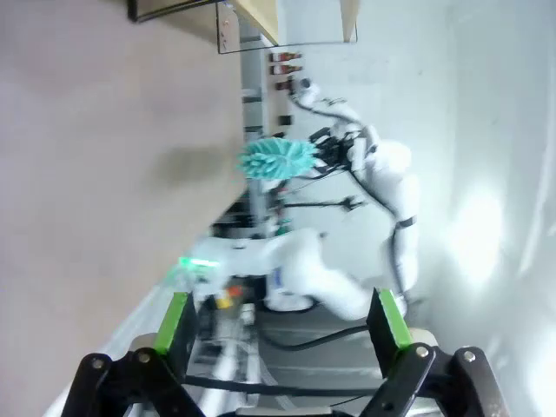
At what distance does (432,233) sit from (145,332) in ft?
11.466

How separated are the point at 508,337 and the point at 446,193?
175.2cm

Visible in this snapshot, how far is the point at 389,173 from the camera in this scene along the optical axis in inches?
32.41

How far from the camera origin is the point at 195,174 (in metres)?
0.648

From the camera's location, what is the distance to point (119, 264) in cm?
39.4

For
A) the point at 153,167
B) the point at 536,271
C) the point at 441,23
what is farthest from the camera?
the point at 441,23

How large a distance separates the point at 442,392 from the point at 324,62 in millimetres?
3354

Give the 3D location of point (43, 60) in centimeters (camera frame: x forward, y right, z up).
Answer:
(23.5, -24.6, 16.0)

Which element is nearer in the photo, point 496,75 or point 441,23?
point 496,75

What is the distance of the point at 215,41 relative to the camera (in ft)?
2.367

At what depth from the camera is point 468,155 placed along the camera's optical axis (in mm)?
2812

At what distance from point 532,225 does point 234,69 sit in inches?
96.60

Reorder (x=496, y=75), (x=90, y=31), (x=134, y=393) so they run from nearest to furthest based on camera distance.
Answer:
(x=134, y=393), (x=90, y=31), (x=496, y=75)

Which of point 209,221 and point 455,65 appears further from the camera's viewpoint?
point 455,65

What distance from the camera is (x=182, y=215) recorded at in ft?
1.963

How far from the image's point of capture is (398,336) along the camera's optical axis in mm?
101

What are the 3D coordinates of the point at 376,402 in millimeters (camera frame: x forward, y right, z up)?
(74, 28, -53)

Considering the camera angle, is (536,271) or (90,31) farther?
(536,271)

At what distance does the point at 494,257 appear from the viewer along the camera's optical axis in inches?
95.65

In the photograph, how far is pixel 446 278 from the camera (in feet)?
10.767

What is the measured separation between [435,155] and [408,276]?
271.7cm

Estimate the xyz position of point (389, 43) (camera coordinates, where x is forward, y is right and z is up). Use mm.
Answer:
(2816, 1163, 1762)

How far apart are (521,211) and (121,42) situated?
2814 millimetres
